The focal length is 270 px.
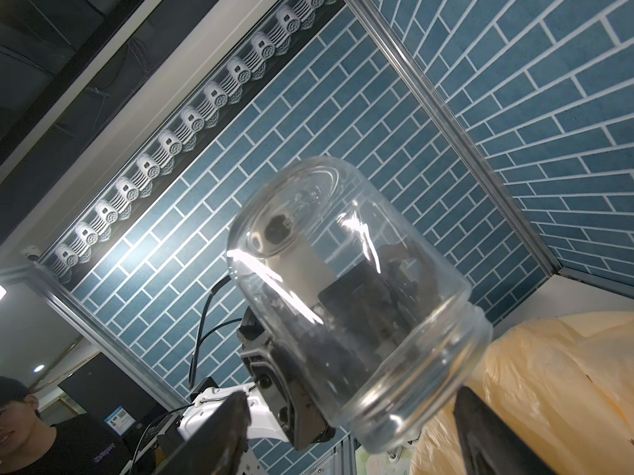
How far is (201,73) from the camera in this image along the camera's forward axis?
0.668 meters

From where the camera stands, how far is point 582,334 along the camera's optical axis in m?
0.206

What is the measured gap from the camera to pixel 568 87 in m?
0.349

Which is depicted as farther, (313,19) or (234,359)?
(234,359)

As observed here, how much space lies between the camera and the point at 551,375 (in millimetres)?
226

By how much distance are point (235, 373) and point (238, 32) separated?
808 mm

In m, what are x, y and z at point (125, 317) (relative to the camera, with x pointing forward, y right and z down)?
(0.782, -0.518, 0.205)

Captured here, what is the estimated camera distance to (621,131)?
0.326 metres

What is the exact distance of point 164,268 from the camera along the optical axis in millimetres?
756

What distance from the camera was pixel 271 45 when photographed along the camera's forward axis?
647 millimetres

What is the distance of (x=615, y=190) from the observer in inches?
15.26

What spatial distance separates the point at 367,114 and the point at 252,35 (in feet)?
1.022

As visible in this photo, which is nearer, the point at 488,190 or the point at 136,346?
the point at 488,190

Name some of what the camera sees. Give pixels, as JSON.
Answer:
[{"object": "glass", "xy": [355, 288]}]

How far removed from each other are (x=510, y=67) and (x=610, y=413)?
1.496 ft

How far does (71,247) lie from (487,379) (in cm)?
95.9

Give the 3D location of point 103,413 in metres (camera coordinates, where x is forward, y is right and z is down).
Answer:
(0.861, -0.639, 0.496)

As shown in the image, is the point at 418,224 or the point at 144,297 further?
the point at 144,297
